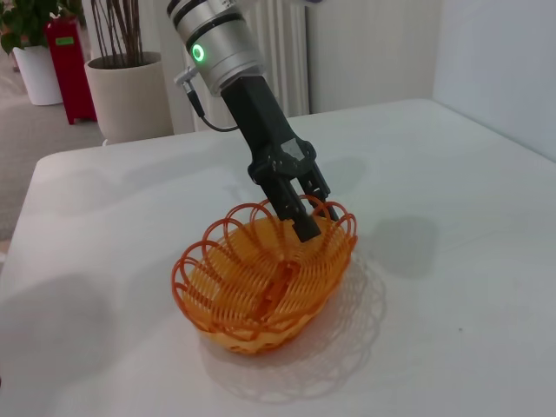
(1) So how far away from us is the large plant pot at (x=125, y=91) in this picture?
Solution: 83 inches
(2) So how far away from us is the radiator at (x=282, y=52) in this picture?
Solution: 72 inches
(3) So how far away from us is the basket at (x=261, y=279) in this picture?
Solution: 17 inches
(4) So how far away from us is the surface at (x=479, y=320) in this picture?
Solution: 15 inches
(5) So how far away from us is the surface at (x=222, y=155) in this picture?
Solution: 27 inches
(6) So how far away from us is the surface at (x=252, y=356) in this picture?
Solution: 14 inches
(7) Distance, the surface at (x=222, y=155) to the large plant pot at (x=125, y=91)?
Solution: 62 inches
